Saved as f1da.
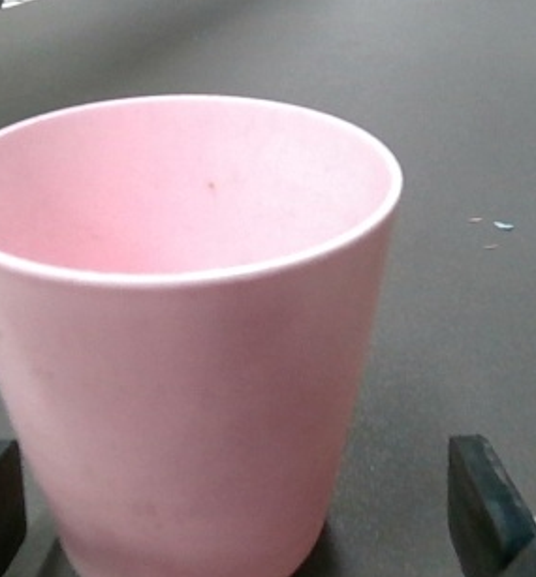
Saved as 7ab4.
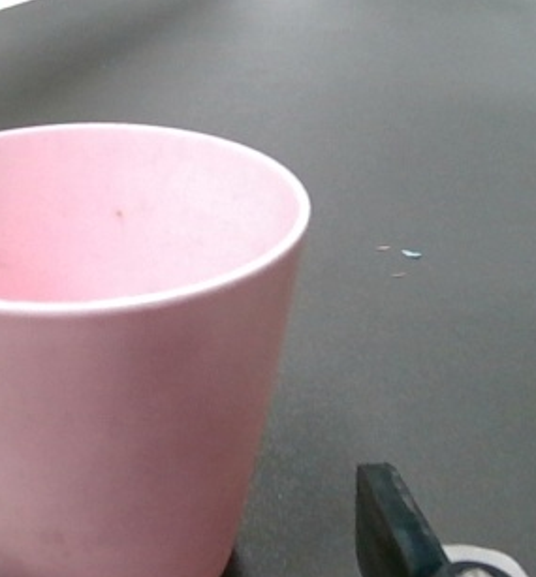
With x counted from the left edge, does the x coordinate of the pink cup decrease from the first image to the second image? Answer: yes
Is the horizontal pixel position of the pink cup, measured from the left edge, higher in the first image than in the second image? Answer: yes
